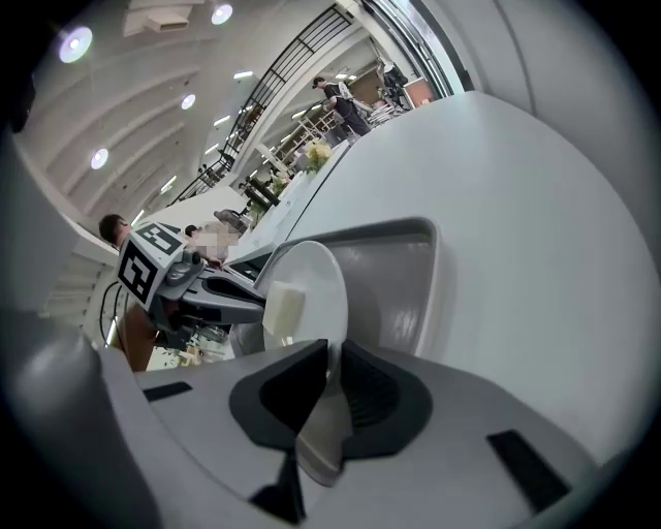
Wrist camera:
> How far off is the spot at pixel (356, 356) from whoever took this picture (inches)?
3.2
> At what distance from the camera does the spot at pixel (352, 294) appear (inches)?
6.8
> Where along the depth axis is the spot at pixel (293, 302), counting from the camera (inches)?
6.0
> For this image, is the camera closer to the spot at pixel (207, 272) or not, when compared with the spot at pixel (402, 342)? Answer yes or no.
No.
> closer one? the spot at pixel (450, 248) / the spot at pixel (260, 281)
spot at pixel (450, 248)
